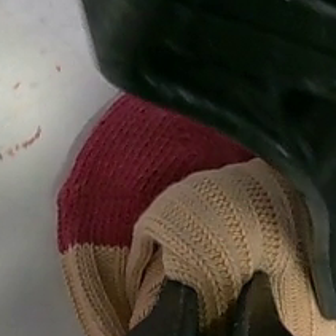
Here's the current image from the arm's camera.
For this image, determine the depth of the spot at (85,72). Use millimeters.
Roughly 176 millimeters from the viewpoint.
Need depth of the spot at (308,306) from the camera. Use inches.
The depth is 5.7 inches.
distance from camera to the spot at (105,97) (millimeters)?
Roughly 178 millimeters.
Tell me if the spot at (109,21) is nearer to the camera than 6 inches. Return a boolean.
true
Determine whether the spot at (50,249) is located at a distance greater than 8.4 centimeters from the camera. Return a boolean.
true
